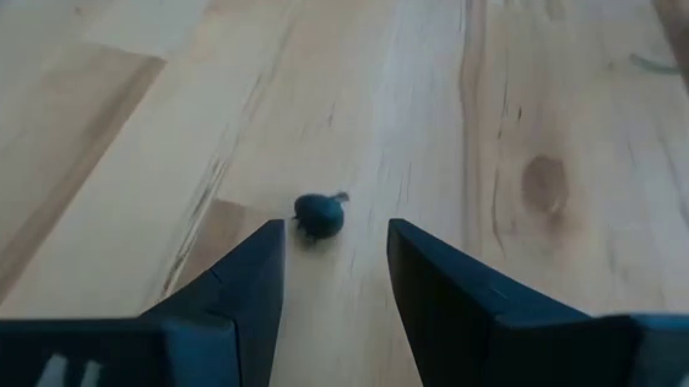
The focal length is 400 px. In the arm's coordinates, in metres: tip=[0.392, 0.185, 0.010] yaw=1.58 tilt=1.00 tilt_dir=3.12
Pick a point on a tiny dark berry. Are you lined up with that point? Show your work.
Tiny dark berry: pixel (319, 216)
Where the gripper would land if it went straight down: (337, 259)
Error right in the image ≈ -0.006 m
Error up in the image ≈ 0.009 m
Image right, in the arm's axes = (cos(yaw), sin(yaw)) = (cos(1.58), sin(1.58)) = (-0.009, 1.000)
Image up, in the arm's axes = (-sin(yaw), cos(yaw)) = (-1.000, -0.009)
Move = error right * image right + error up * image up = -0.006 * (-0.009, 1.000) + 0.009 * (-1.000, -0.009) = (-0.009, -0.006) m
Target = tip + move = (0.392, 0.185) + (-0.009, -0.006) = (0.383, 0.179) m
Length of the move = sqrt((-0.009)^2 + (-0.006)^2) = 0.011 m
Lined up (within 0.02 m)? 0.011 < 0.02, so yes
